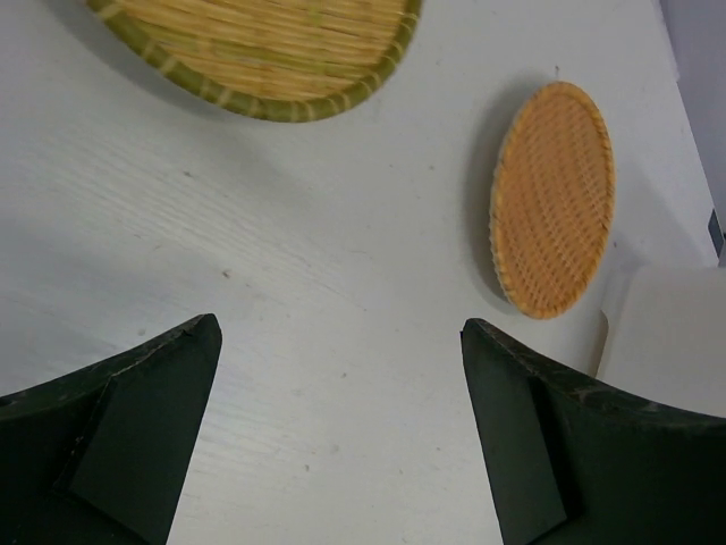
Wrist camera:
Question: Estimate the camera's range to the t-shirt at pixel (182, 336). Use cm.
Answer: Not visible

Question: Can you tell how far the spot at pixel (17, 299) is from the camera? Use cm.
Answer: ~15.7 centimeters

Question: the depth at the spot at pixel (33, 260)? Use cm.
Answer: ~15.9 centimeters

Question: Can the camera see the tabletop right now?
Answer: Yes

